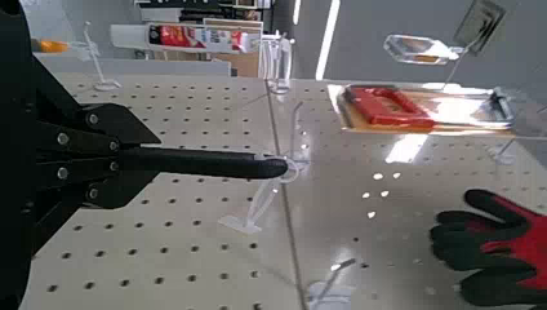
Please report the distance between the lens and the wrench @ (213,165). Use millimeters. Approx. 112 millimeters
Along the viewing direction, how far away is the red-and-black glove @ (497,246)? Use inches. Approx. 8.5 inches
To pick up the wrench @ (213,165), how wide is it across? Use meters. Approx. 0.010 meters
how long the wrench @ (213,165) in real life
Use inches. Approx. 2.8 inches
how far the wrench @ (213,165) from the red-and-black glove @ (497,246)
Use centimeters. Approx. 23.3 centimeters
